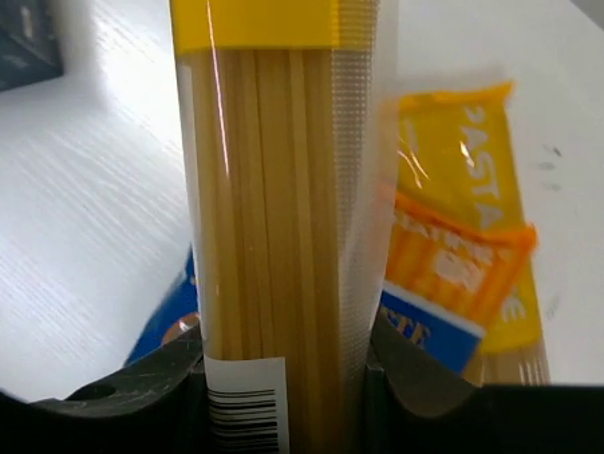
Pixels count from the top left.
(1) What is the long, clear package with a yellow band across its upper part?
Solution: It is a package of dry spaghetti.
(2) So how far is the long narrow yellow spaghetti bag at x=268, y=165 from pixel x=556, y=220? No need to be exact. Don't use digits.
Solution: Thirty centimetres
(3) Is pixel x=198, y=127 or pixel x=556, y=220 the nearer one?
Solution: Pixel x=198, y=127
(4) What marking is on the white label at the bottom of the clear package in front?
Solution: Black barcode lines
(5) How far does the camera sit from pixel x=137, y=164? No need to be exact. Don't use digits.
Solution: Thirty-two centimetres
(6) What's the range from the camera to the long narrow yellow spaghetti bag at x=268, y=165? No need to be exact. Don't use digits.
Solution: Seven centimetres
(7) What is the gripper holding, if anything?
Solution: The gripper is holding a clear plastic package of long, thin pasta.
